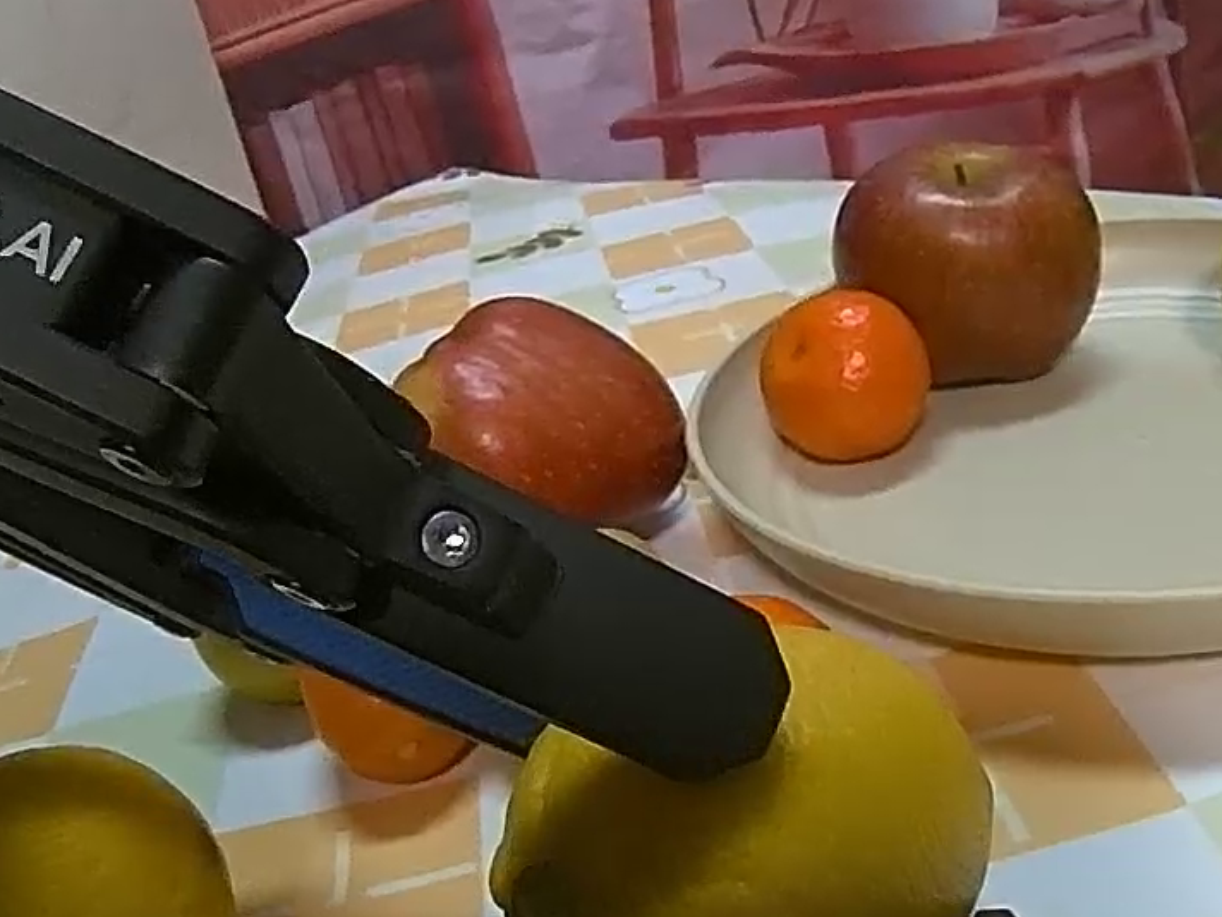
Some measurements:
Q: Taking the yellow lemon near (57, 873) as reference, does the beige plate near (1154, 502) lie to the right or left of it in the picture?
A: right
Q: So to get the red apple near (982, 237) to the yellow lemon, are we moving it closer to the camera or farther from the camera?
A: closer
Q: Along the horizontal axis of the image, is the red apple left or right of the yellow lemon?
A: right
Q: So to get the beige plate near (1154, 502) to the yellow lemon, are we moving it closer to the camera or farther from the camera?
A: closer
Q: if the fingers only open to 4 cm, is the red apple too wide for them? Yes or no?
A: yes
Q: With respect to the red apple, does the beige plate near (1154, 502) appear down or up in the frame?
A: down
